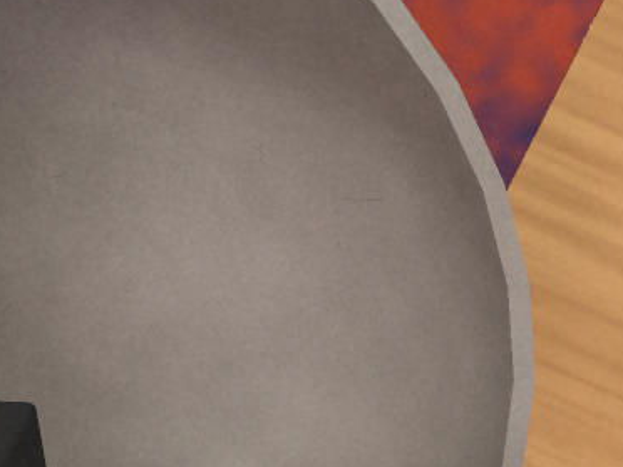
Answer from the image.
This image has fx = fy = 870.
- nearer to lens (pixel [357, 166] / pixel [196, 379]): pixel [357, 166]
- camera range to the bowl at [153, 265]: 18 cm
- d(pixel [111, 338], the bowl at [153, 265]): 2 cm
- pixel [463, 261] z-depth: 14 cm
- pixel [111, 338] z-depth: 19 cm
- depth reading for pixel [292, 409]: 18 cm
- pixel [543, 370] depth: 18 cm
